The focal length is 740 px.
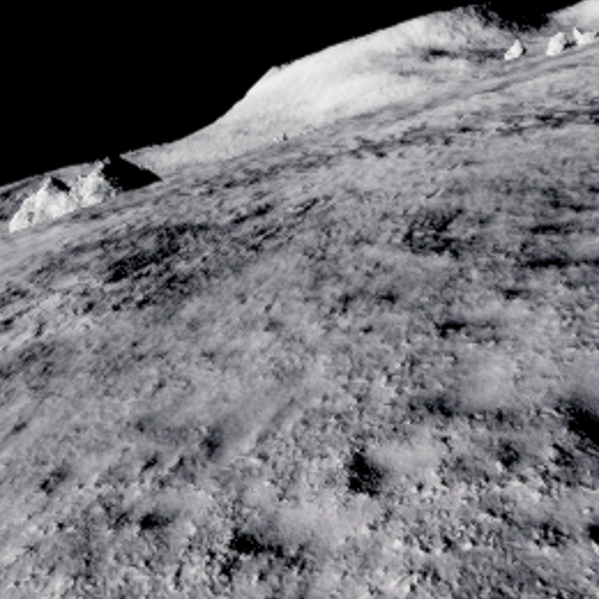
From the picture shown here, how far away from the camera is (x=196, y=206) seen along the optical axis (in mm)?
41031

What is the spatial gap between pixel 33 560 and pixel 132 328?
853cm

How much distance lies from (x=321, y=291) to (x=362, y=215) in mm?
7100

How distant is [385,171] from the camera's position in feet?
92.7

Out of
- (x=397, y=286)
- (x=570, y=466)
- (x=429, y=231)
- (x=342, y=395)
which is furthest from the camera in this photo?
(x=429, y=231)

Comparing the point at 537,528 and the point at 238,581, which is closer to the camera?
the point at 537,528

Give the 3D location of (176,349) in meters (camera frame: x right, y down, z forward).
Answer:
(-1.91, 0.77, 12.63)

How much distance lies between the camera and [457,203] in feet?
55.2

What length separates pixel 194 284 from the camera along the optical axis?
17.9 m

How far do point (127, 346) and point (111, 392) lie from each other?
2.60 m

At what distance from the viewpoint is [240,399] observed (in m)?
9.20

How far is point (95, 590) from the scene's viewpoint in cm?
621

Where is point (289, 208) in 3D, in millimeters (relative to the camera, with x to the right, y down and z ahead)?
(-233, -3304, 26589)

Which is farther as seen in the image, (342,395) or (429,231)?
(429,231)

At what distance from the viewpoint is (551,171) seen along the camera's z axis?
55.2ft

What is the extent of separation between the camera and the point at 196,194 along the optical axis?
5092cm

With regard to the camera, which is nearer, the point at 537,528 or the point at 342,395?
the point at 537,528

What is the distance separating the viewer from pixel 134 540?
677 cm

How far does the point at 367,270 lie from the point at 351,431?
6.48 m

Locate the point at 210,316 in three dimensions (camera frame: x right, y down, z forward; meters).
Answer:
(-1.53, 0.28, 14.06)

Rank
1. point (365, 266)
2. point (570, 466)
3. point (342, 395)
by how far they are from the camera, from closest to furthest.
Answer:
point (570, 466) → point (342, 395) → point (365, 266)

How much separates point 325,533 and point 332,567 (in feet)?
1.51

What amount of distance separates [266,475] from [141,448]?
232cm
